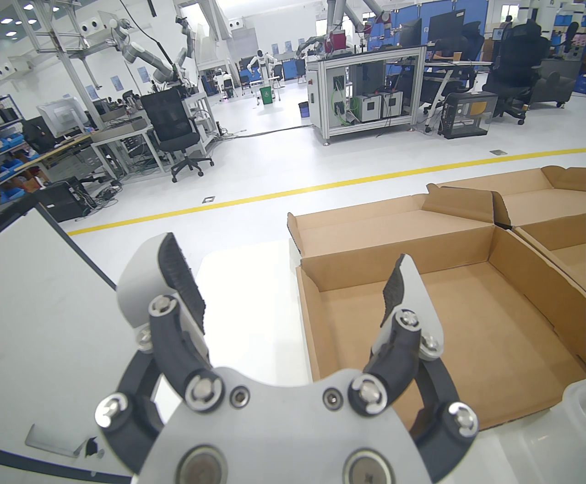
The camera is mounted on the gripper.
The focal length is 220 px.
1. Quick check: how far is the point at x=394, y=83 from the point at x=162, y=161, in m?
3.64 metres
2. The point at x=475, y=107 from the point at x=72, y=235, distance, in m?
4.69 metres
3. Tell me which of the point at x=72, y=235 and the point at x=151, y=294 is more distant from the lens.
The point at x=72, y=235
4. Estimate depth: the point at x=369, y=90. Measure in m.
2.85 metres
